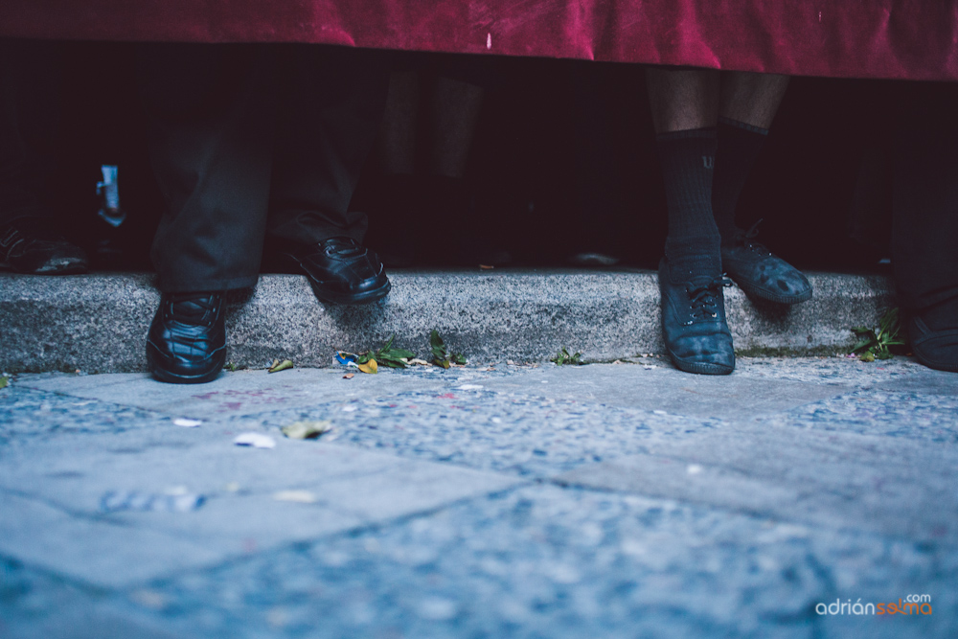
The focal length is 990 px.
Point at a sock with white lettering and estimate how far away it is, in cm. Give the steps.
Pixel: (690, 197)
Endpoints: (686, 130), (694, 274)
Apparent size = sqrt((694 - 686)**2 + (274 - 130)**2) = 144 px
True size ~ 19.8 cm
Depth = focal length * true size / apparent size = 990 * 19.8 / 144 = 136.1 cm
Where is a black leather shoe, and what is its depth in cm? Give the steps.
Pixel: (695, 323)
Endpoints: (664, 259), (712, 374)
Apparent size = sqrt((712 - 664)**2 + (374 - 259)**2) = 125 px
True size ~ 16.8 cm
Depth = focal length * true size / apparent size = 990 * 16.8 / 125 = 133.1 cm
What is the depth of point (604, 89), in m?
1.652
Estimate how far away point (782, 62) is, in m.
1.198
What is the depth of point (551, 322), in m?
1.345
